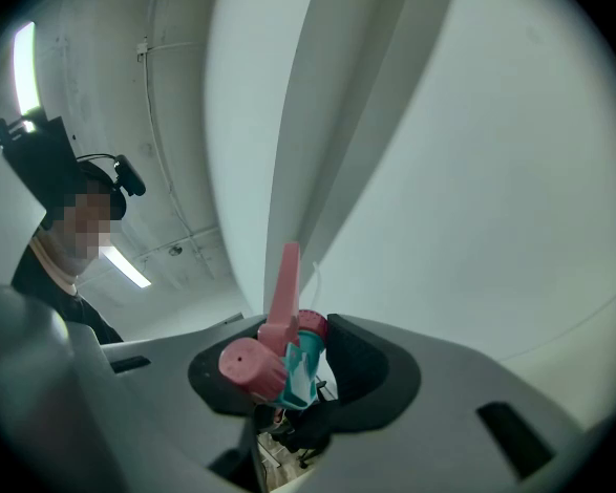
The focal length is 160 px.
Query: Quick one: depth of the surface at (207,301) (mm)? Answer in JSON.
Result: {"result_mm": 2987}
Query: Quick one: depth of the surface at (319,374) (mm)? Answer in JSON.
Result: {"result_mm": 1351}
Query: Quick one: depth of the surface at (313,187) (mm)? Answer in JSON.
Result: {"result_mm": 521}
